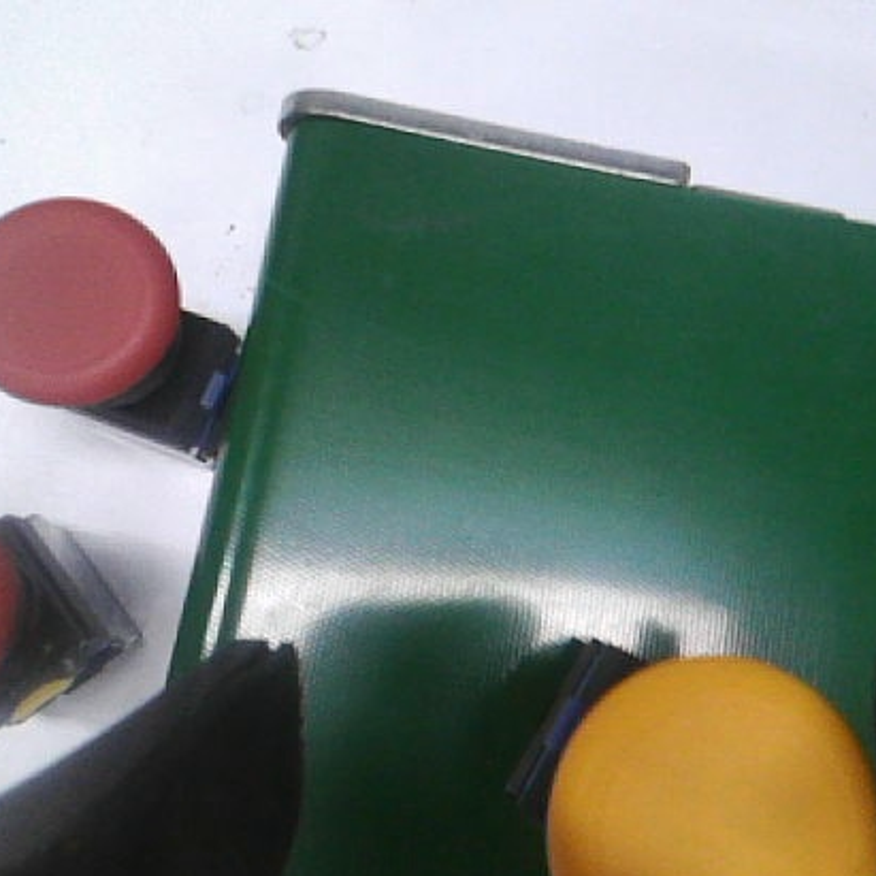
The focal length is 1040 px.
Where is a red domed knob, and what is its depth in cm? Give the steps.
Pixel: (65, 288)
Edge pixels: (67, 199), (67, 403)
Size in the image = 403 - 199 = 204 px
Real size: about 3.8 cm
Depth = focal length * real size / size in the image = 1040 * 3.8 / 204 = 19.4 cm
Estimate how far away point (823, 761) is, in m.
0.123
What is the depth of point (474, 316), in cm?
20.1
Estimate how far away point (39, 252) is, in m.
0.190
